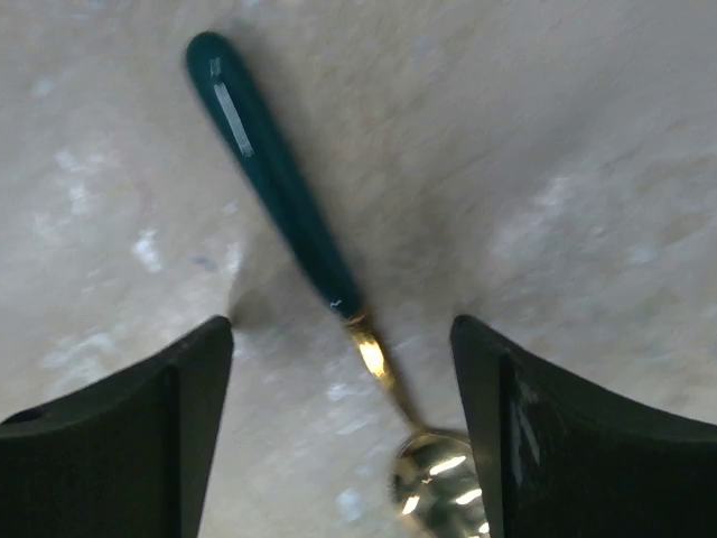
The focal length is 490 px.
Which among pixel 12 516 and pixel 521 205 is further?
pixel 521 205

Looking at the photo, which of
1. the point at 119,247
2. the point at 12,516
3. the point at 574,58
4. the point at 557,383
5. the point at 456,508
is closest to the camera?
the point at 12,516

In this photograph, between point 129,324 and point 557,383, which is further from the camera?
point 129,324

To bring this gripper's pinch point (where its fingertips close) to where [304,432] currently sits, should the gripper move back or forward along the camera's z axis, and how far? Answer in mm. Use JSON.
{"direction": "forward", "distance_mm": 20}

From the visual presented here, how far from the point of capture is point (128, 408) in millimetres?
80

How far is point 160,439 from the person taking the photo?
0.301 ft

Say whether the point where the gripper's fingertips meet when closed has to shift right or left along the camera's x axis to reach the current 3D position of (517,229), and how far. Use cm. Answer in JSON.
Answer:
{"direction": "right", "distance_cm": 5.0}

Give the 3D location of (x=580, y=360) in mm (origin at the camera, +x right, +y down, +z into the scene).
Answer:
(71, 29, 156)

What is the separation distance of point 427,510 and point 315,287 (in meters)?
0.100

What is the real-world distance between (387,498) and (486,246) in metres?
0.102

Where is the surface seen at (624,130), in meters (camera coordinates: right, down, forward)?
(0.071, -0.037, 0.130)

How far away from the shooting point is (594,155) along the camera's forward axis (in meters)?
0.133

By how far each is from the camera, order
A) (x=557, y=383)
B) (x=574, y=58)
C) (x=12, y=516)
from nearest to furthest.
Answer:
(x=12, y=516) < (x=557, y=383) < (x=574, y=58)

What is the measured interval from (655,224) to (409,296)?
0.239 feet

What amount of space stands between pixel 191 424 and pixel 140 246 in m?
0.063

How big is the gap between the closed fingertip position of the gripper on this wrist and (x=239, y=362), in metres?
0.039

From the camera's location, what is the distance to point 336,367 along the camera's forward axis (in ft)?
0.523

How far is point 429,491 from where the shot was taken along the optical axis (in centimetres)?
17.7

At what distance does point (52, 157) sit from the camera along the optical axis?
0.447 ft

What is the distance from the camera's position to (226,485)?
180mm

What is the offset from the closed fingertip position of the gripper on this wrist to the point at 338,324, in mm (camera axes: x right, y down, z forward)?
(-2, 0, 4)

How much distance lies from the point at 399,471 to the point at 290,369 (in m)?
0.056

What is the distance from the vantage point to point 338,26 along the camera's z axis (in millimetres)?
123

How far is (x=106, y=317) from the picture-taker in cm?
15.5

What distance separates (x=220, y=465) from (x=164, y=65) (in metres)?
0.135

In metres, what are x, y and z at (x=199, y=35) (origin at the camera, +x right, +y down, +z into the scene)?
(-0.039, -0.057, 0.118)

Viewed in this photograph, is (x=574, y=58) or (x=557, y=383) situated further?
(x=574, y=58)
